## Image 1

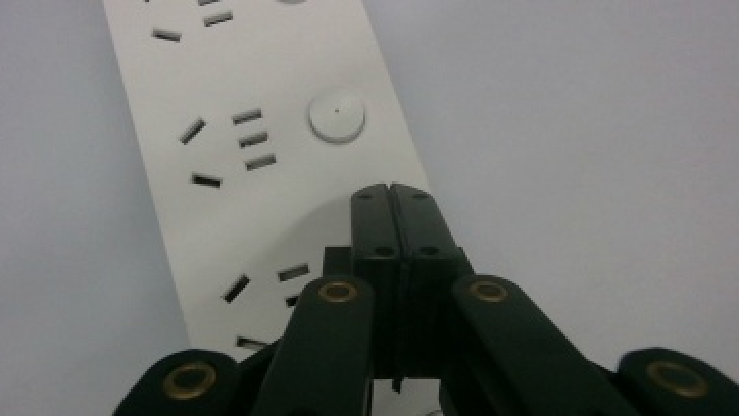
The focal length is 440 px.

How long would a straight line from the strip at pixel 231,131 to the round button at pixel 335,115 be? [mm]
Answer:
about 28 mm
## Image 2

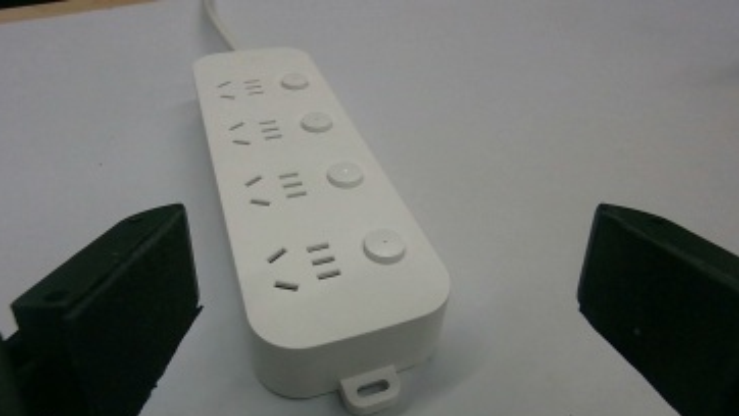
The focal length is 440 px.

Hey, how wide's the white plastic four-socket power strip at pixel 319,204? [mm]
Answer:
about 68 mm
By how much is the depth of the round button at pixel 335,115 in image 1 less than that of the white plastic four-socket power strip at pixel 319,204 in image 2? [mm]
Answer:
58 mm
